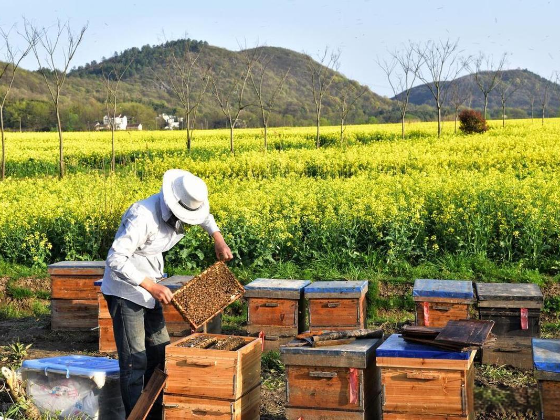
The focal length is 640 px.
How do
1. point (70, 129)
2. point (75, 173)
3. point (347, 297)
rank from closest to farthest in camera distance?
point (347, 297) → point (75, 173) → point (70, 129)

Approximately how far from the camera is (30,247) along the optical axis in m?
10.5

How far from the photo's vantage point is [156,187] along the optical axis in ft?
47.6

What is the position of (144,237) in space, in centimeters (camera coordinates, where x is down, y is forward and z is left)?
(20, 465, 99)

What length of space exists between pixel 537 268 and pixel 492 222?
0.94 m

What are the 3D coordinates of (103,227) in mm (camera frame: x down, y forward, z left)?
(278, 10396, 2883)

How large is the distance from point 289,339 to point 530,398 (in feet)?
8.68

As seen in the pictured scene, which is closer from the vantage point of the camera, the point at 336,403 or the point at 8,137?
the point at 336,403

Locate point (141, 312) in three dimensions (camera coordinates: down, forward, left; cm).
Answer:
(77, 481, 104)

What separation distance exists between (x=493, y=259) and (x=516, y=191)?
158 centimetres

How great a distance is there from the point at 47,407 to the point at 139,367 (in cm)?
96

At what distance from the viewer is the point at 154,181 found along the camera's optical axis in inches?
651

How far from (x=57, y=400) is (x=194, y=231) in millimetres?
4891

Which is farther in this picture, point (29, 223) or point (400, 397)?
point (29, 223)

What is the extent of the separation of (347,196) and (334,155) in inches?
419

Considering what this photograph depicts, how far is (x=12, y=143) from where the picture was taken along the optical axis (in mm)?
35788

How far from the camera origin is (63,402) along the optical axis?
5.06 metres

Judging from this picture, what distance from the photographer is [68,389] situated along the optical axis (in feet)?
16.5

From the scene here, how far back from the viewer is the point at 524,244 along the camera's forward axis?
9115 mm

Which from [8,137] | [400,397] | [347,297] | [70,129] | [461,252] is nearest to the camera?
[400,397]

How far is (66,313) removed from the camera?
25.8ft

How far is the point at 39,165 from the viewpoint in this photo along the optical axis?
25511mm

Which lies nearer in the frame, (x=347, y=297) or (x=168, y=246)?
(x=168, y=246)
